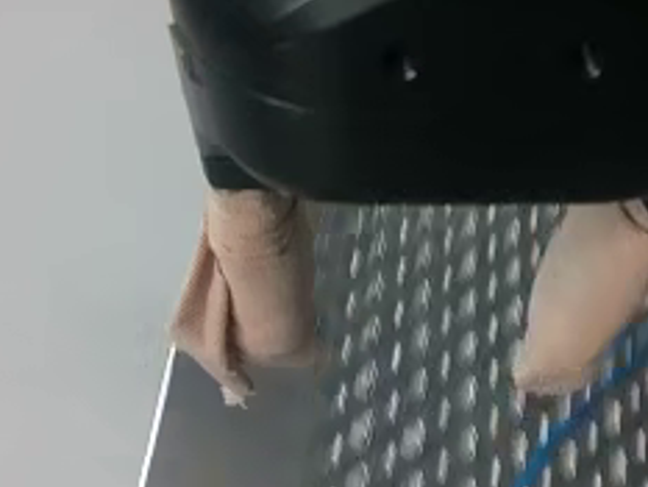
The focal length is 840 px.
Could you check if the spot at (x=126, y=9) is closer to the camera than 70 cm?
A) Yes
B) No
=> A) Yes
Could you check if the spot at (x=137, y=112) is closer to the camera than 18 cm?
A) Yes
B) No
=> B) No
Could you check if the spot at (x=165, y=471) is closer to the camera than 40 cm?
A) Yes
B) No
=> A) Yes
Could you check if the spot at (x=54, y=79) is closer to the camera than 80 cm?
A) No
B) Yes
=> B) Yes
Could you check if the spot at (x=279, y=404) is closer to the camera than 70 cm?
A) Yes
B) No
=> A) Yes
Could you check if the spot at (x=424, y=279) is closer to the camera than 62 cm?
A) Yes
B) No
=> A) Yes
